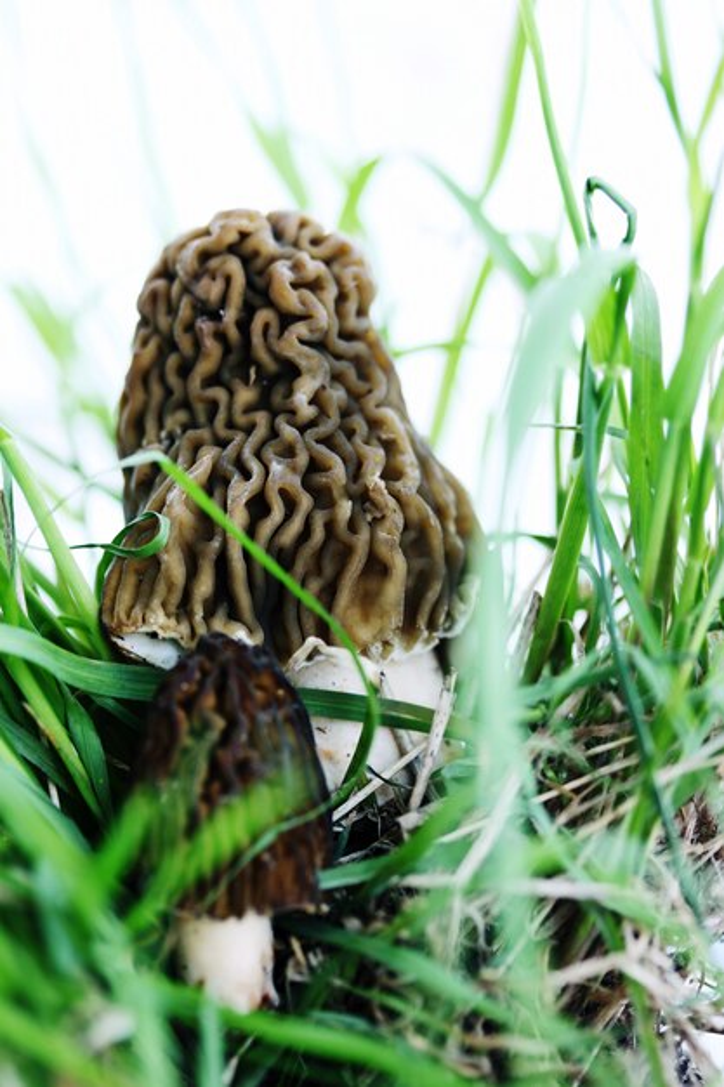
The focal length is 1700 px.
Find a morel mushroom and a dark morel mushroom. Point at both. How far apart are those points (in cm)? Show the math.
Morel mushroom: pixel (280, 457), depth ≈ 28.4 cm
Dark morel mushroom: pixel (207, 773), depth ≈ 22.7 cm
Difference across the image ≈ 4.5 cm
Depth difference = 28.4 - 22.7 = 5.7 cm
Distance = sqrt(difference across the image^2 + depth difference^2) = sqrt(4.5^2 + 5.7^2) = 7.3 cm
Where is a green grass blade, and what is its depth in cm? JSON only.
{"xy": [645, 410], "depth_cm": 25.8}
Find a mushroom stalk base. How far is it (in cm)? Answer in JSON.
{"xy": [348, 679], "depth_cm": 28.8}
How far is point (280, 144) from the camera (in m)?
0.325
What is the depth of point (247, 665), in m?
0.238
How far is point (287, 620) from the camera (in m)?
0.282
